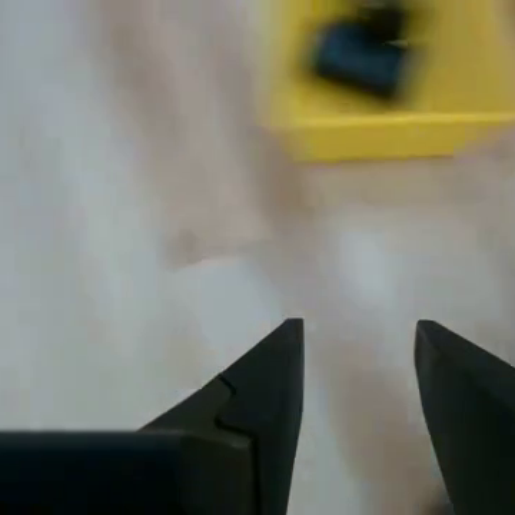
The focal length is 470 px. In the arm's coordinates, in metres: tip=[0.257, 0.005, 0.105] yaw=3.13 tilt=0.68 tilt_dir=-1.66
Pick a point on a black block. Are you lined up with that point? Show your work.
Black block: at (358, 52)
Spot straight below the gripper: (322, 378)
Error right in the picture ≈ 0.019 m
Error up in the picture ≈ 0.173 m
Picture right, in the arm's axes = (cos(yaw), sin(yaw)) = (cos(3.13), sin(3.13)) = (-1.000, 0.012)
Picture up, in the arm's axes = (-sin(yaw), cos(yaw)) = (-0.012, -1.000)
Move = error right · picture right + error up · picture up = 0.019 · (-1.000, 0.012) + 0.173 · (-0.012, -1.000) = (-0.021, -0.173) m
Target = tip + move = (0.257, 0.005) + (-0.021, -0.173) = (0.236, -0.168) m
Length of the move = √((-0.021)² + (-0.173)²) = 0.174 m
Lined up (within 0.02 m)? 0.174 ≥ 0.02, so no
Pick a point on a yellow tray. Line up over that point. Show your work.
Yellow tray: at (402, 86)
Spot straight below the gripper: (322, 378)
Error right in the picture ≈ 0.043 m
Error up in the picture ≈ 0.155 m
Picture right, in the arm's axes = (cos(yaw), sin(yaw)) = (cos(3.13), sin(3.13)) = (-1.000, 0.012)
Picture up, in the arm's axes = (-sin(yaw), cos(yaw)) = (-0.012, -1.000)
Move = error right · picture right + error up · picture up = 0.043 · (-1.000, 0.012) + 0.155 · (-0.012, -1.000) = (-0.045, -0.154) m
Target = tip + move = (0.257, 0.005) + (-0.045, -0.154) = (0.212, -0.149) m
Length of the move = √((-0.045)² + (-0.154)²) = 0.160 m
Already lined up (within 0.02 m)? 0.160 ≥ 0.02, so no
